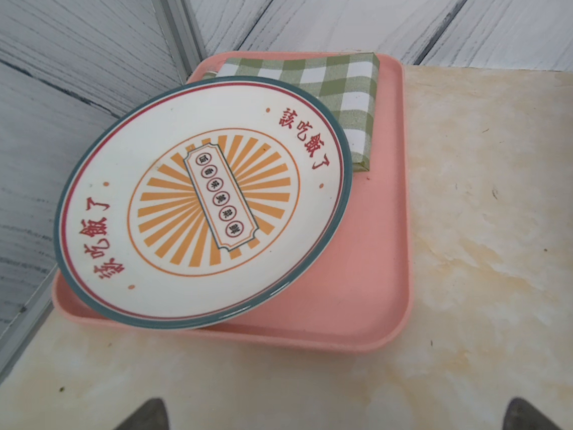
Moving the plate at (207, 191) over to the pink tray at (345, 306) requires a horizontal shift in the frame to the right.
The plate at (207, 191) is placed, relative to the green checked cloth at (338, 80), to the left in this shot.
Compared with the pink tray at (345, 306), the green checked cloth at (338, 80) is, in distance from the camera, farther.
